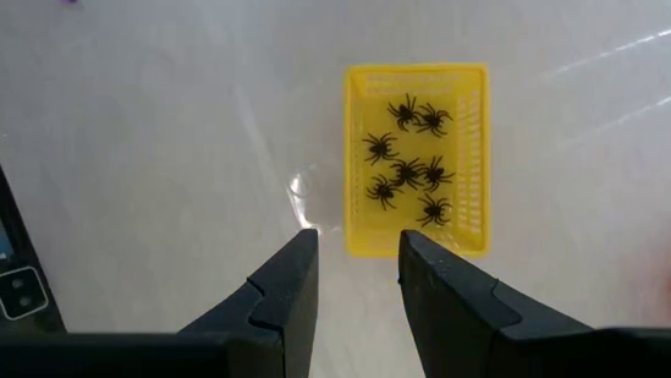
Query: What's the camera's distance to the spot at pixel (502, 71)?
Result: Roughly 366 millimetres
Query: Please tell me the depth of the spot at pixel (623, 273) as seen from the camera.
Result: Roughly 364 millimetres
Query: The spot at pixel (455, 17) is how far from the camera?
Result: Roughly 367 millimetres
